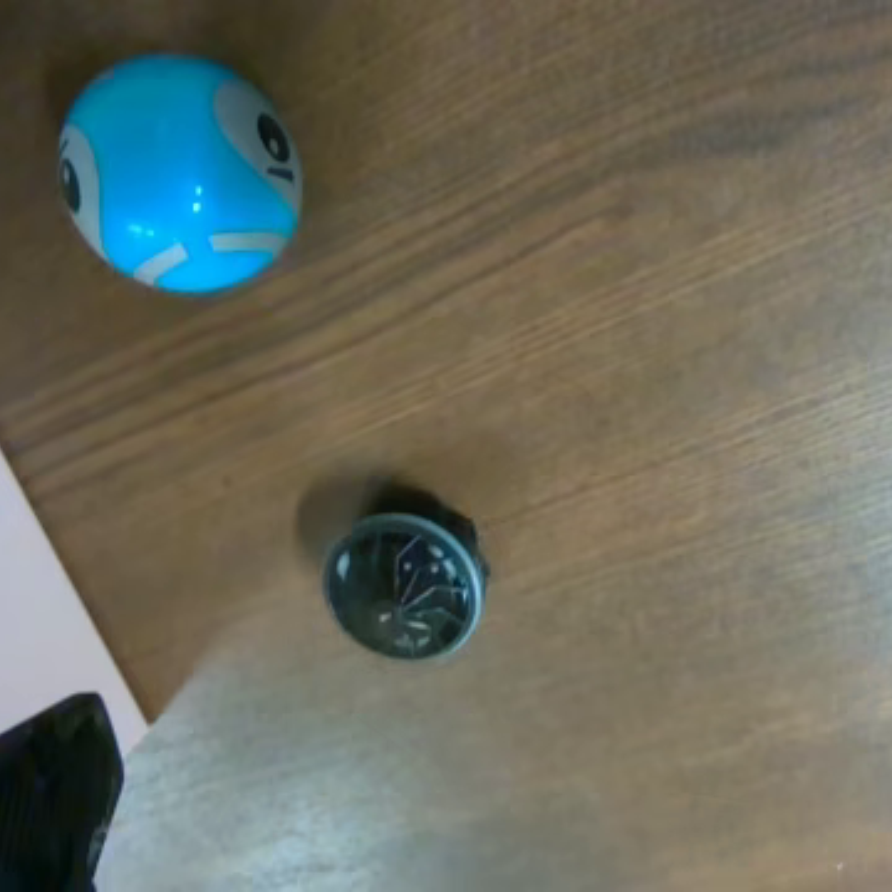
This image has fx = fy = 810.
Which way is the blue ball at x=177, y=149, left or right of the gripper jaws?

Left, that's it.

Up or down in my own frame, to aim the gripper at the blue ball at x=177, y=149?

You'd move up.

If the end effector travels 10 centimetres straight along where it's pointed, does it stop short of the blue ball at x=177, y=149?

yes

